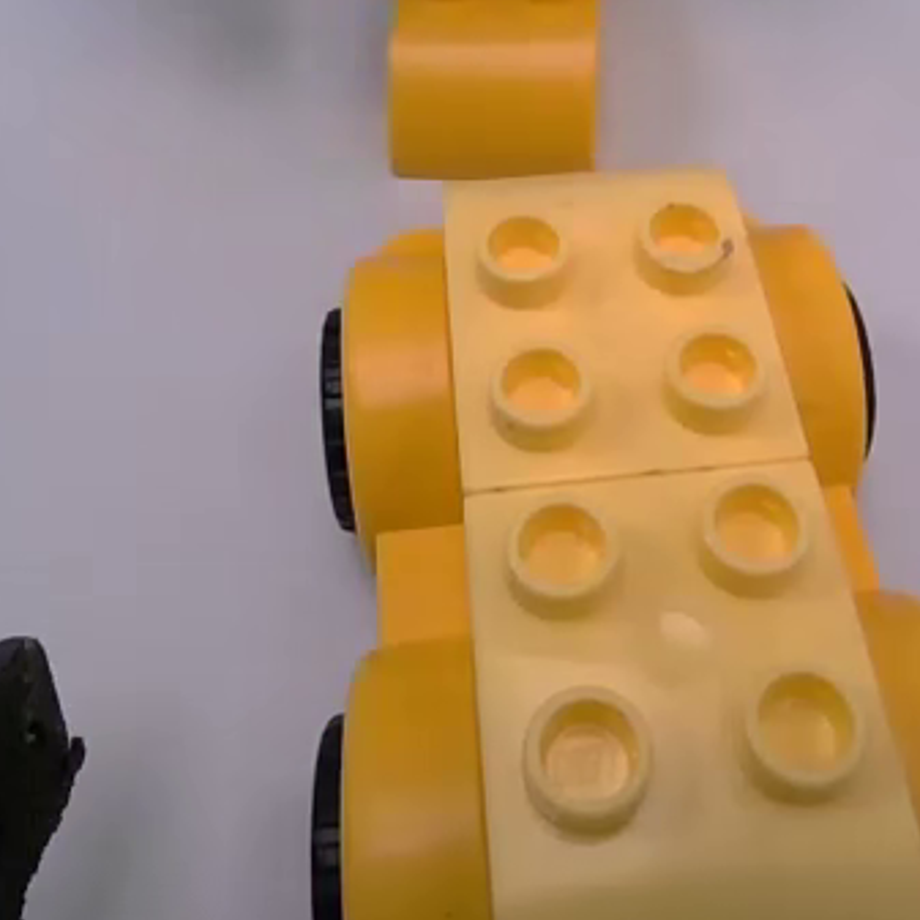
With only the camera's flash as light, would the small brick at pixel (495, 45) receive less flash light than the car at pixel (642, 566)?
yes
If this photo were turned upside down, which would then appear higher in it: the car at pixel (642, 566) or the small brick at pixel (495, 45)?
the car
If you edit the photo so the car at pixel (642, 566) and the small brick at pixel (495, 45) trade places, would the small brick at pixel (495, 45) then be on the left or right of the car at pixel (642, 566)?
right
Which appears later when sweeping across the photo from right to left, the car at pixel (642, 566) or the small brick at pixel (495, 45)?
the small brick
